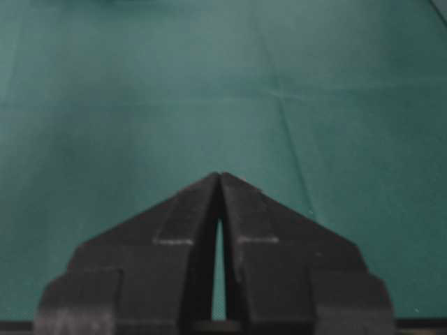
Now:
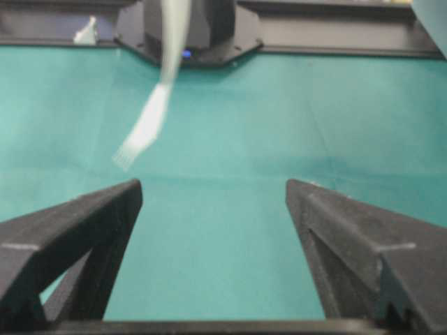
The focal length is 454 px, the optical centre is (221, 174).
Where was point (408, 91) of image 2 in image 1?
[362, 0]
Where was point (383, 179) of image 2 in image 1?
[333, 95]
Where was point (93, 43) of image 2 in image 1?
out of view
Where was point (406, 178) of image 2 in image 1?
[357, 94]
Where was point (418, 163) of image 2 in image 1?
[370, 77]
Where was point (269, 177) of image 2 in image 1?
[211, 99]
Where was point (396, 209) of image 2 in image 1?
[346, 127]
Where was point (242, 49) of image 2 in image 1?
out of view
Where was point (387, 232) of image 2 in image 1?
on the gripper
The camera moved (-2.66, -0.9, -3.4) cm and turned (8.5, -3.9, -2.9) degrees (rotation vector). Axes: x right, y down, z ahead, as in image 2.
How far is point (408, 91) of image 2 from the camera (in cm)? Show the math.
Match in image 1: (362, 0)
Lens distortion: small
Corrected for the turn = (362, 0) rotated by (-8.5, 3.9, 2.9) degrees = (397, 78)
Disparity in y = 78 − 91 = -13 px
Pixels from centre = 78 − 174 = -96 px
Depth = (focal length × move down − pixels from centre × move ahead) ÷ disparity = (454 × (-0.9) − (-96) × (-3.4)) ÷ (-13) = (-408.6 − 326.4) ÷ (-13) = -735 ÷ (-13) = 56.5 cm
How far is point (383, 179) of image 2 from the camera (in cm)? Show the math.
Match in image 1: (333, 95)
Lens distortion: small
Corrected for the turn = (333, 95) rotated by (-8.5, 3.9, 2.9) degrees = (367, 169)
Disparity in x = 367 − 383 = -16 px
Pixels from centre = 367 − 221 = 146 px
Depth = (focal length × move right − pixels from centre × move ahead) ÷ disparity = (454 × (-2.66) − 146 × (-3.4)) ÷ (-16) = (-1207.64 − (-496.4)) ÷ (-16) = -711.24 ÷ (-16) = 44.5 cm
